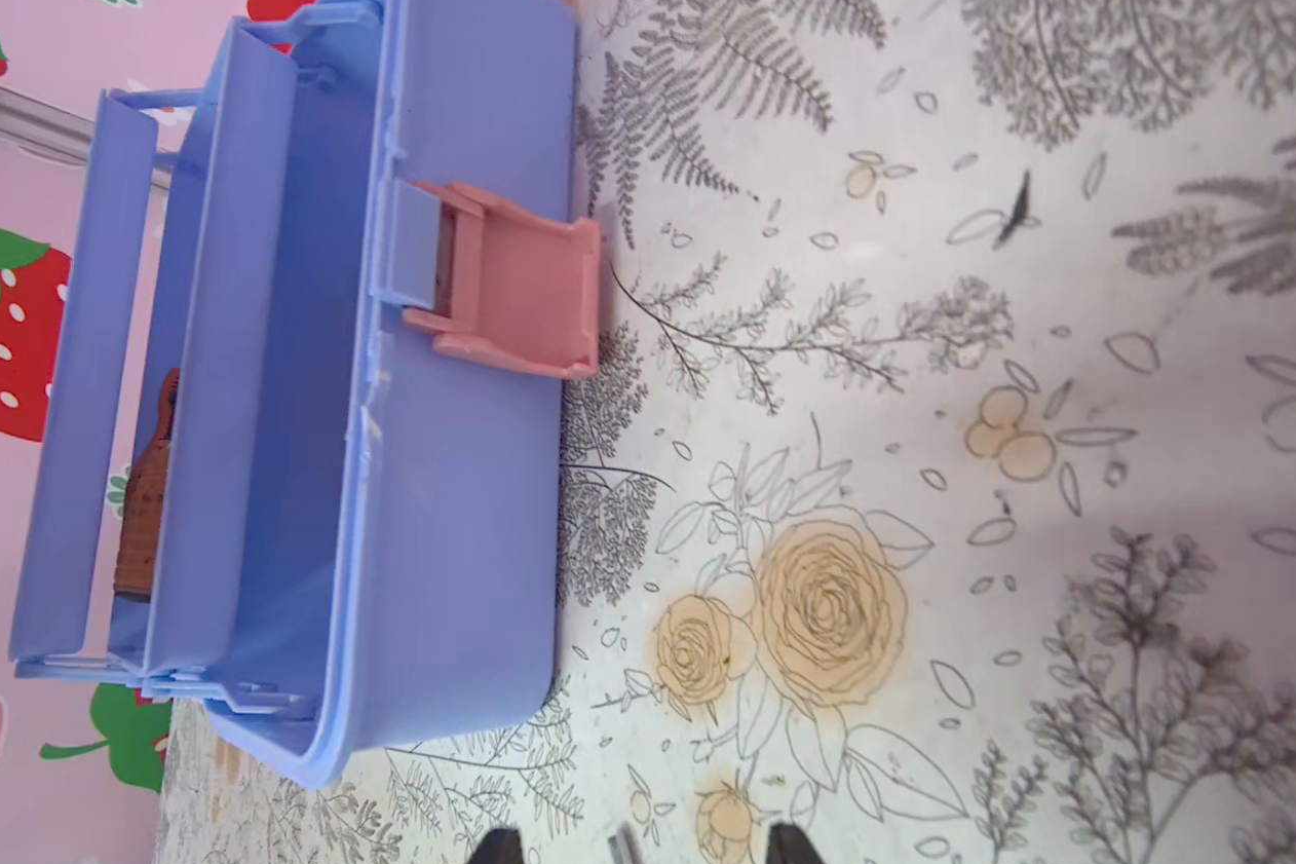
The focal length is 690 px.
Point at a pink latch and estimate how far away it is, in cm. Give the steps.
Location: (520, 262)
Opposite edges: (498, 368), (514, 203)
Size in pixels = √((514 - 498)² + (368 - 203)²) = 166 px
True size ≈ 5.1 cm
Distance = focal length · true size / size in pixels = 690 · 5.1 / 166 = 21.2 cm
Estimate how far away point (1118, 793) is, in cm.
11.0
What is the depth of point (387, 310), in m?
0.189
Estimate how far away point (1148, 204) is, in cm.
11.7
